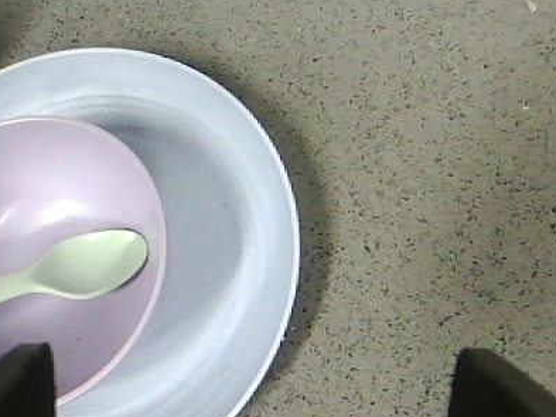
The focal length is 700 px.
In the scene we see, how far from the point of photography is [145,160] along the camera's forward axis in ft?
1.202

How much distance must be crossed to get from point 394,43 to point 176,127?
0.412ft

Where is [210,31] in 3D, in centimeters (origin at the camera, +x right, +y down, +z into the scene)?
(-3.8, -10.1, 39.9)

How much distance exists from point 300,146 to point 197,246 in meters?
0.075

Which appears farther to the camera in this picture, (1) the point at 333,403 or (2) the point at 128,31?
(2) the point at 128,31

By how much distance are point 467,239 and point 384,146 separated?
2.49 inches

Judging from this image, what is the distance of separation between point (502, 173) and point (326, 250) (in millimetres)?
94

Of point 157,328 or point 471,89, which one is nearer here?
point 157,328

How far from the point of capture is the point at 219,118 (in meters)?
0.352

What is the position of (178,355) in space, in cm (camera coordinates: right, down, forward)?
(-4.6, 6.9, 32.9)

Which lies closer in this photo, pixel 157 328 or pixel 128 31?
pixel 157 328

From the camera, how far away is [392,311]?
329 mm

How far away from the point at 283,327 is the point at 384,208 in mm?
85

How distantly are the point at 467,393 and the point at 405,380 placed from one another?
0.213 m

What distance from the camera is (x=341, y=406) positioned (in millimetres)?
316

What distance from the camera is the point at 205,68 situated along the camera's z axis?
0.390 metres

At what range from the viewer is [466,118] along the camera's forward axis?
14.18 inches

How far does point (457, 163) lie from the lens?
1.154ft

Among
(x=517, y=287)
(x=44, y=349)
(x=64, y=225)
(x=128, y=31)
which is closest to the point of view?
(x=44, y=349)

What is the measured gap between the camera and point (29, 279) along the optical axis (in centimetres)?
31.3

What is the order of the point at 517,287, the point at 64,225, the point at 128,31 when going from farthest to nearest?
1. the point at 128,31
2. the point at 64,225
3. the point at 517,287

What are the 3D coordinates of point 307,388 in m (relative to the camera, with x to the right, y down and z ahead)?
(0.014, 0.082, 0.321)

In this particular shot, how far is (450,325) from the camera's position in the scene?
32.3 centimetres
